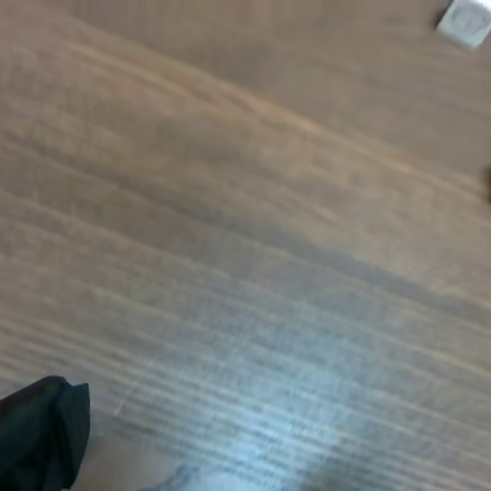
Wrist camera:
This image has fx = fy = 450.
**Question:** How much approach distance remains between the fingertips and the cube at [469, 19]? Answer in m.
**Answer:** The cube at [469, 19] is 0.245 metres ahead.

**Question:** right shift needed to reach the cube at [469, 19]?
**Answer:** yes

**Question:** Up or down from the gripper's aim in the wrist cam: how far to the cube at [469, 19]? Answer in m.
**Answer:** 0.079 metres up in the wrist view.

